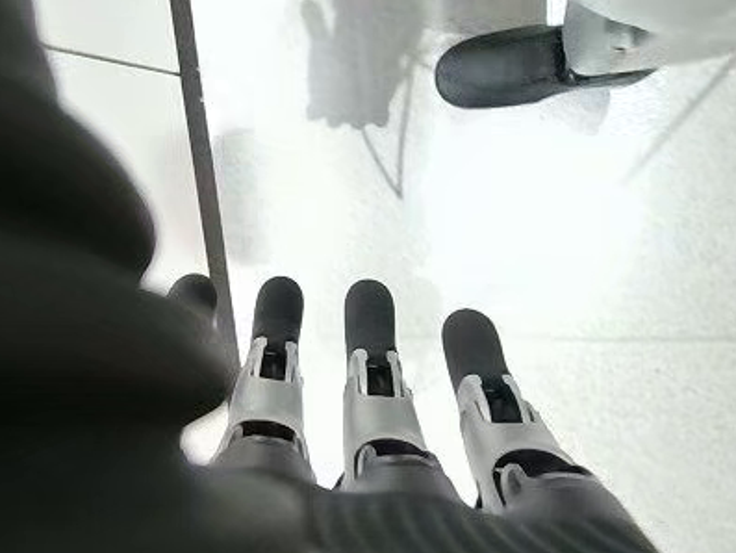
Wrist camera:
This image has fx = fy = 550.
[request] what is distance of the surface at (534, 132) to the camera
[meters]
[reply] 0.542 m.
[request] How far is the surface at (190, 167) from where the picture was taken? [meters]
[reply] 0.486 m.
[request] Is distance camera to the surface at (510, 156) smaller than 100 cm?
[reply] Yes.
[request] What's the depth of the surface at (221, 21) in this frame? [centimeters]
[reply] 53.7 cm.
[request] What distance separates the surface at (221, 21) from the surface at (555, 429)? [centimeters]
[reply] 53.0 cm.
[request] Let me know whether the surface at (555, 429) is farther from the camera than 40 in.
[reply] No.
